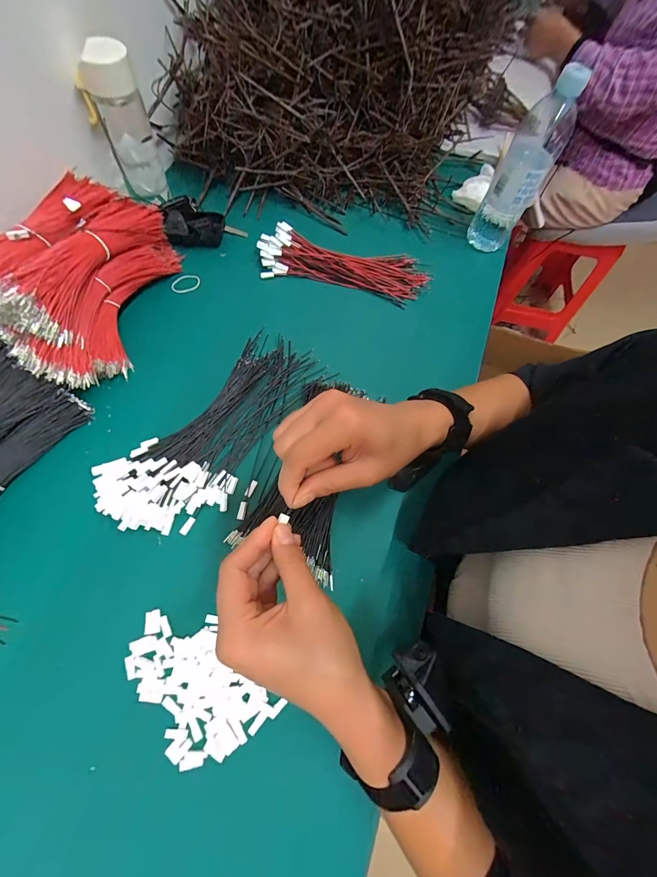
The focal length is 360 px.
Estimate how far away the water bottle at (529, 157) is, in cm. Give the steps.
Edges: (578, 62), (478, 251)
Physical span ≈ 31.4 cm
Span in pixels = √((578 - 478)² + (251 - 62)²) = 214 px
Depth = focal length × physical span / span in pixels = 360 × 31.4 / 214 = 52.8 cm
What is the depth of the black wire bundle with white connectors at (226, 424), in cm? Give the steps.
Edges: (117, 524), (316, 360)
Physical span ≈ 30.7 cm
Span in pixels = √((316 - 117)² + (524 - 360)²) = 258 px
Depth = focal length × physical span / span in pixels = 360 × 30.7 / 258 = 42.8 cm
